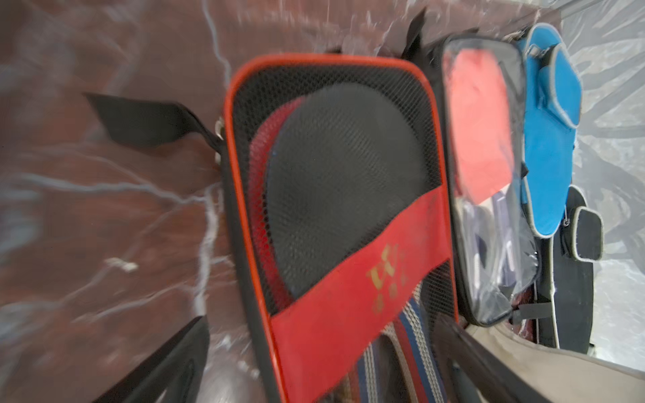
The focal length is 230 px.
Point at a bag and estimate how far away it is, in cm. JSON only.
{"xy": [471, 66], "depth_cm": 22.9}
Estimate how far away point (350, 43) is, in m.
0.187
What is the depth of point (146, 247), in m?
0.122
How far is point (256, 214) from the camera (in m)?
0.119
